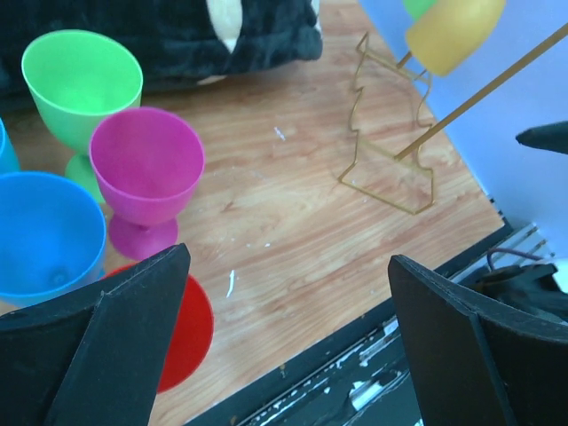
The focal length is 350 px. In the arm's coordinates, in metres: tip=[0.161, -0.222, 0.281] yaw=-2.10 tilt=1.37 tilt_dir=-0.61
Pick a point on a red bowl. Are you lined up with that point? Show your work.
Red bowl: at (192, 337)
Spot straight below the gripper: (194, 340)
Gap right in the picture ≈ -0.021 m
Gap up in the picture ≈ -0.018 m
Picture right, in the arm's axes = (cos(yaw), sin(yaw)) = (cos(-2.10), sin(-2.10)) = (-0.505, -0.863)
Picture up, in the arm's axes = (-sin(yaw), cos(yaw)) = (0.863, -0.505)
Move = gap right × picture right + gap up × picture up = -0.021 × (-0.505, -0.863) + (-0.018) × (0.863, -0.505) = (-0.005, 0.027) m
New position = tip + move = (0.161, -0.222) + (-0.005, 0.027) = (0.156, -0.195) m
Length of the move = √((-0.005)² + 0.027²) = 0.027 m
Lined up (within 0.02 m)? 0.027 ≥ 0.02, so no
